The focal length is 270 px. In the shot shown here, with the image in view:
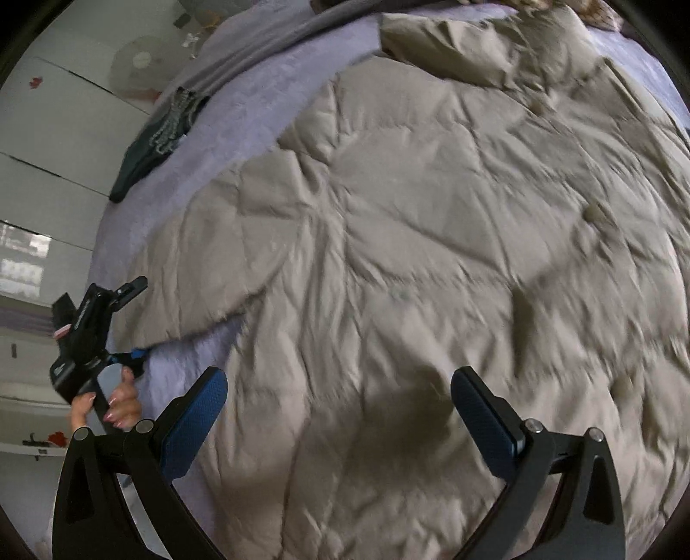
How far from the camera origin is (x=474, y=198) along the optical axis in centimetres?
13.8

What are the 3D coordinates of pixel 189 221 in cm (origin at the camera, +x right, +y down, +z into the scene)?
(-16.4, -7.7, 24.8)

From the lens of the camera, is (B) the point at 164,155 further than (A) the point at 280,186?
Yes

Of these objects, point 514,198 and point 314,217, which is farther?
point 314,217

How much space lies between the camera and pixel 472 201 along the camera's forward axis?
0.14 metres

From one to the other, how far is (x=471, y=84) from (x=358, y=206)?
0.15 metres

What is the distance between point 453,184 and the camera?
145 mm

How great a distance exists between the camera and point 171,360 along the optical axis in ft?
0.85

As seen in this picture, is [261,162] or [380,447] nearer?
[380,447]

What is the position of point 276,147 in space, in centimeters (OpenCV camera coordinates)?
(-6.0, -14.0, 22.4)

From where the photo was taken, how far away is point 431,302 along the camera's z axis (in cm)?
13.4

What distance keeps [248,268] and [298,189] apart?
0.232 feet

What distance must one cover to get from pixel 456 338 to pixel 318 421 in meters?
0.09

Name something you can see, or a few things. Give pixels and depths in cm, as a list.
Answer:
- dark green folded cloth (151,142): 39.1 cm
- large beige quilted puffer jacket (431,259): 14.1 cm
- lilac bedcover (242,108): 31.8 cm

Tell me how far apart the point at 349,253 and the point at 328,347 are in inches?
2.34

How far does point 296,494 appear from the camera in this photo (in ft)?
0.45

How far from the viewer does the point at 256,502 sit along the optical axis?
134mm

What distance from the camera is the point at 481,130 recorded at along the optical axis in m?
0.14
